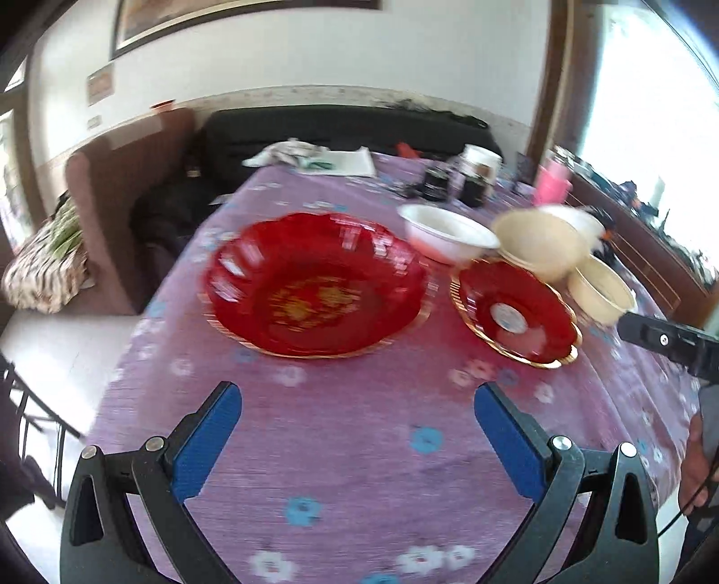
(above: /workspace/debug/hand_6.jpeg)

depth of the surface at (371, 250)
Roughly 28.7 centimetres.
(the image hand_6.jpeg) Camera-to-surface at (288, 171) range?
Roughly 54.9 centimetres.
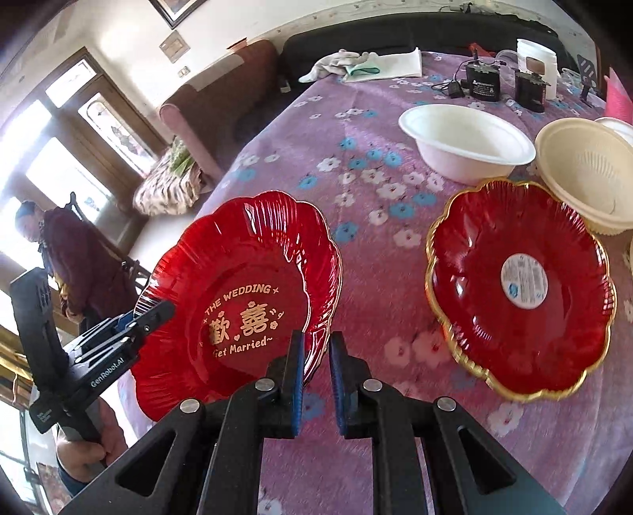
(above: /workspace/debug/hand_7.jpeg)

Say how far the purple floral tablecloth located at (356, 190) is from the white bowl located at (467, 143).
Roughly 13.7 centimetres.
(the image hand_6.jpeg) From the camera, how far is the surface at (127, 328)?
Roughly 105.3 centimetres.
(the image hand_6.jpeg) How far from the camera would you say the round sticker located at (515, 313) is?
Roughly 28.6 centimetres.
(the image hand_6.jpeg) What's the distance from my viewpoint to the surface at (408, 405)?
Roughly 19.6 centimetres.
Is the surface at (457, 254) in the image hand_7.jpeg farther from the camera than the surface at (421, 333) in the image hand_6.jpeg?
No.
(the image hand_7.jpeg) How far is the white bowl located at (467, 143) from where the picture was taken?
Roughly 19.1 centimetres.
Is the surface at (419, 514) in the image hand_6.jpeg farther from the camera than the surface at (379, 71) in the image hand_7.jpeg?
No.
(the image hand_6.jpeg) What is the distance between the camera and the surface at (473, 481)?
Roughly 14.9 centimetres.
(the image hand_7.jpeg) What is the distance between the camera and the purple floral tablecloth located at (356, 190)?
Roughly 23.0 centimetres.
